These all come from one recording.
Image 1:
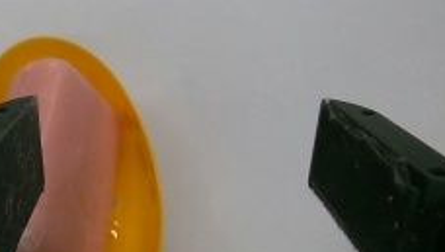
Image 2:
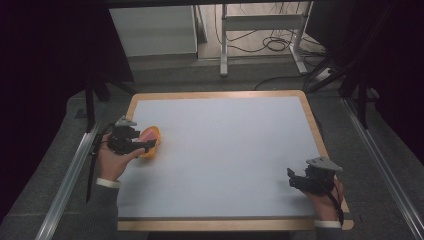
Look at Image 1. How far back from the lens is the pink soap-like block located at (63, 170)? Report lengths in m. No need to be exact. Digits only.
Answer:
0.15
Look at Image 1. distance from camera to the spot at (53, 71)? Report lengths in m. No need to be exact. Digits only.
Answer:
0.16
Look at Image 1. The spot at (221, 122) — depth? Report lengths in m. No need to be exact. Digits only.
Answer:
0.24
